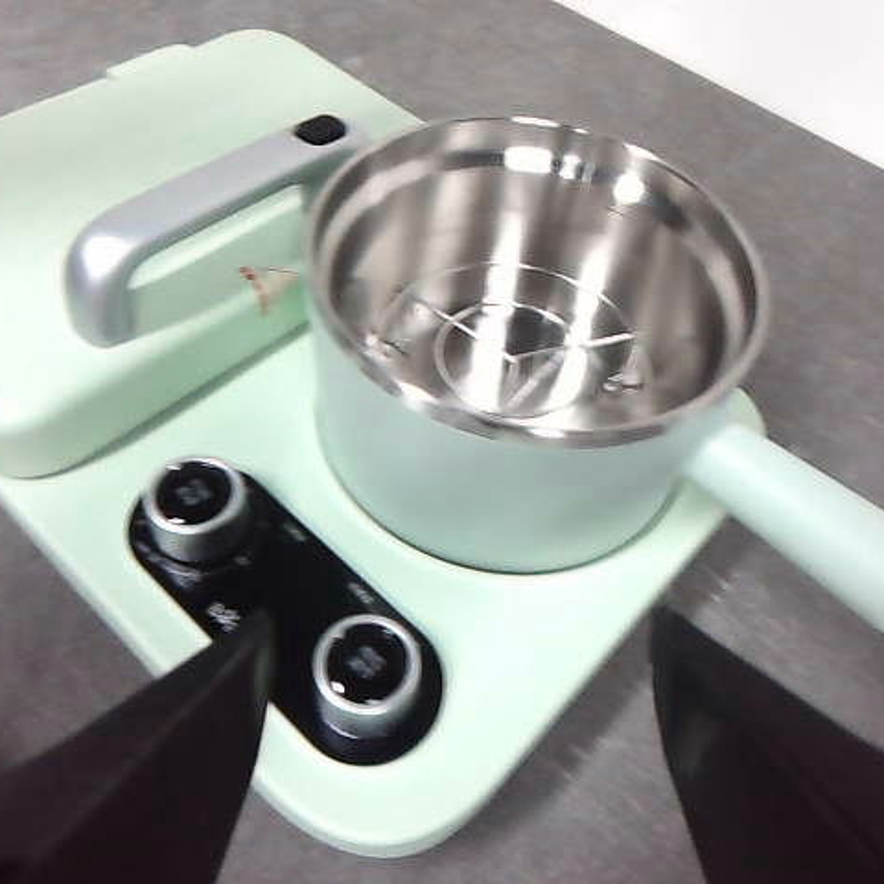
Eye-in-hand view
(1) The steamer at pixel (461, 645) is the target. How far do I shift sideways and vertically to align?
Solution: Left: 0 millimetres, then down: 97 millimetres.
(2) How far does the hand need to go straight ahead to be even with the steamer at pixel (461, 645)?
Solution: About 136 millimetres.
